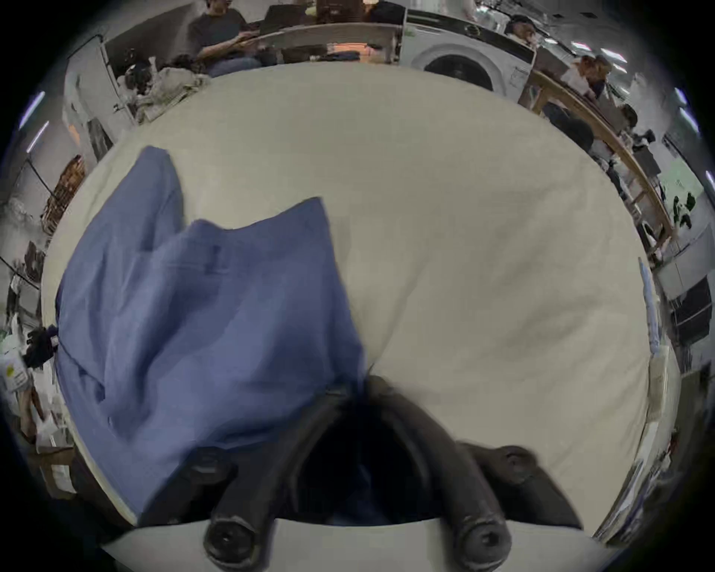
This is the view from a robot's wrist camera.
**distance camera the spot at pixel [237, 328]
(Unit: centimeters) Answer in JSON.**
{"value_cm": 11.5}

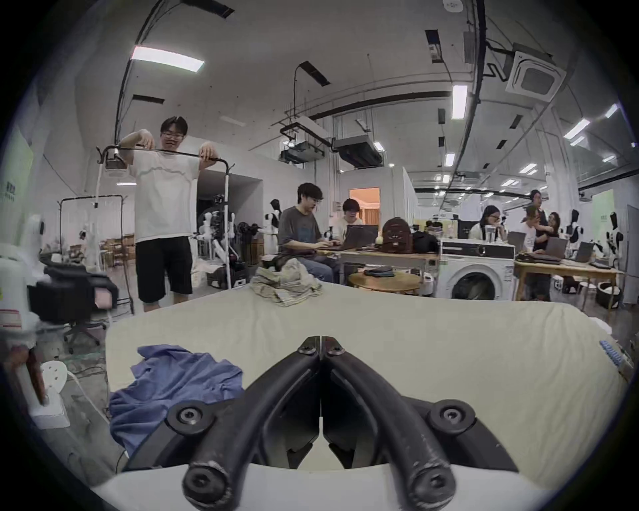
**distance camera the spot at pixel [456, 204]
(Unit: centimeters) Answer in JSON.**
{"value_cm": 640.2}

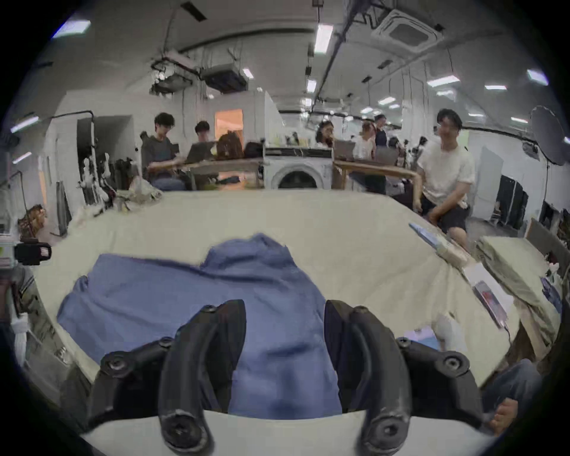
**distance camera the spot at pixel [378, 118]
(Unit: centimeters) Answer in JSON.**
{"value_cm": 194.6}

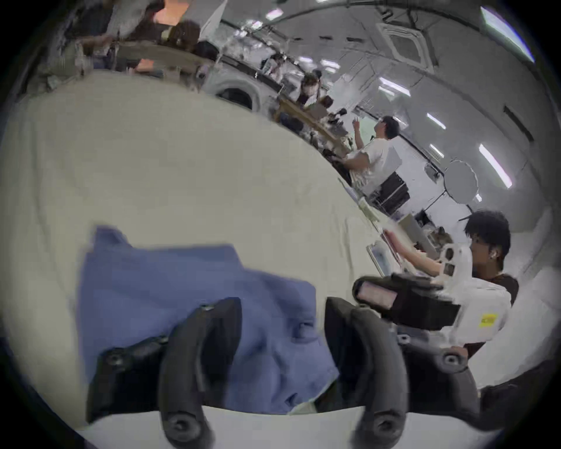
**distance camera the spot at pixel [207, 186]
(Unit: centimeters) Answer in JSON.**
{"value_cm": 23.2}

